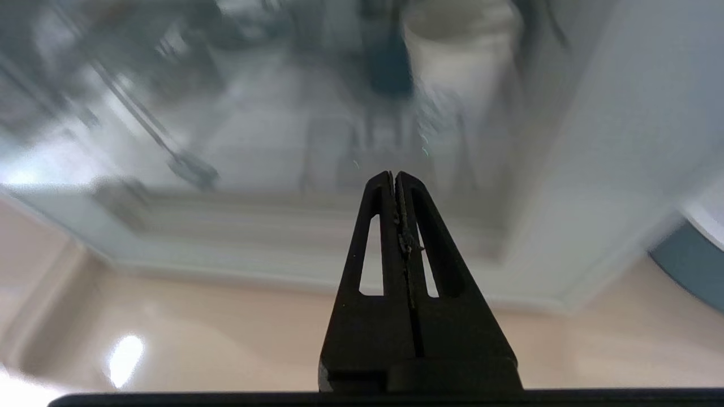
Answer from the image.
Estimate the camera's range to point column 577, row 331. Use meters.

0.282 meters.

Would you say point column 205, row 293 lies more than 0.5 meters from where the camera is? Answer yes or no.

No.

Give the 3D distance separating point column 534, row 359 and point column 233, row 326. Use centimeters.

24.2 centimeters.

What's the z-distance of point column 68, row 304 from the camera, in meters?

0.313 meters.

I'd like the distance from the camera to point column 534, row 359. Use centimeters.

27.3 centimeters.

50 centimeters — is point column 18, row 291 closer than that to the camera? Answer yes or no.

Yes.

